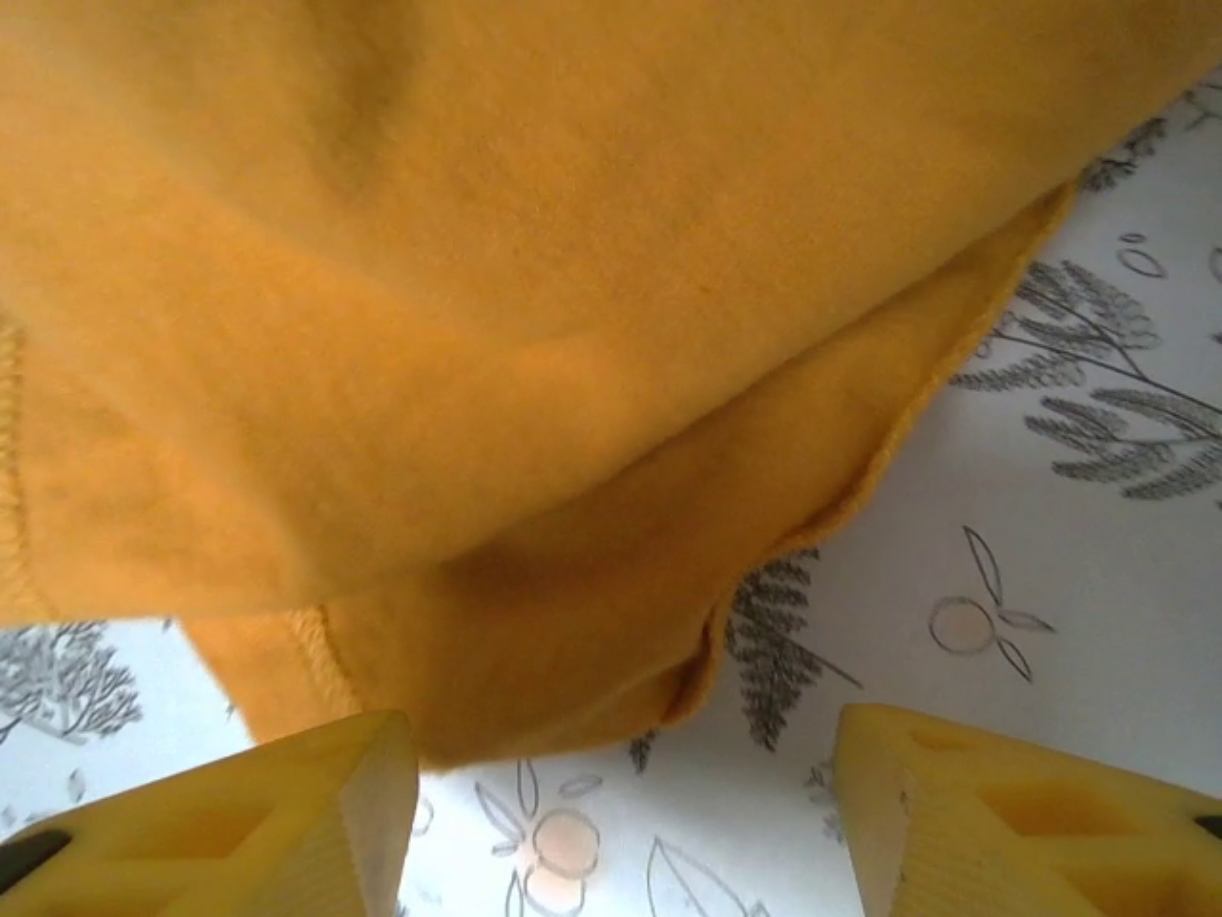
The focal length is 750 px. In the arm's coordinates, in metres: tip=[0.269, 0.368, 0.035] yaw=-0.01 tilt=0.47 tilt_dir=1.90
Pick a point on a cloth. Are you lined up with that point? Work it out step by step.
Cloth: pixel (354, 354)
Where the gripper would land: (635, 720)
Gap right in the picture ≈ -0.029 m
Gap up in the picture ≈ 0.049 m
Picture right, in the arm's axes = (cos(yaw), sin(yaw)) = (cos(-0.01), sin(-0.01)) = (1.000, -0.010)
Picture up, in the arm's axes = (-sin(yaw), cos(yaw)) = (0.010, 1.000)
Move = gap right × picture right + gap up × picture up = -0.029 × (1.000, -0.010) + 0.049 × (0.010, 1.000) = (-0.029, 0.049) m
New position = tip + move = (0.269, 0.368) + (-0.029, 0.049) = (0.240, 0.417) m
Length of the move = √((-0.029)² + 0.049²) = 0.057 m
Lined up (within 0.02 m)? 0.057 ≥ 0.02, so no
